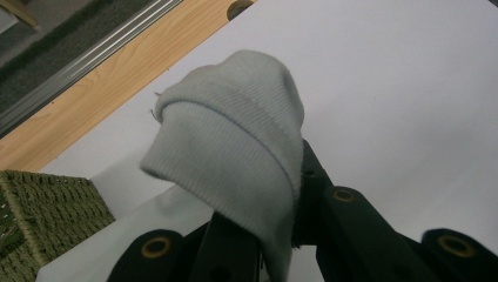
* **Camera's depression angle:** 77°
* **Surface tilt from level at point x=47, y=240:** 88°
